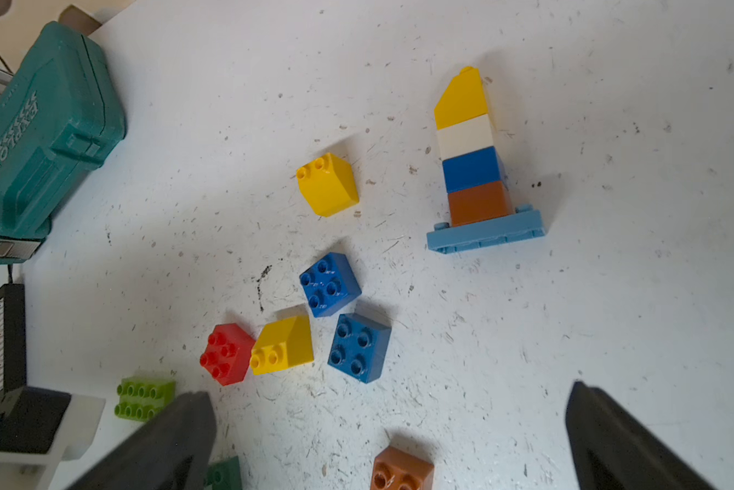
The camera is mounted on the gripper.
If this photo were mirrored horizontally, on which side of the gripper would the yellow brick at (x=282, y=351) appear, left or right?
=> right
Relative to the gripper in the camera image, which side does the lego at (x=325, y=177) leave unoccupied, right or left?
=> right
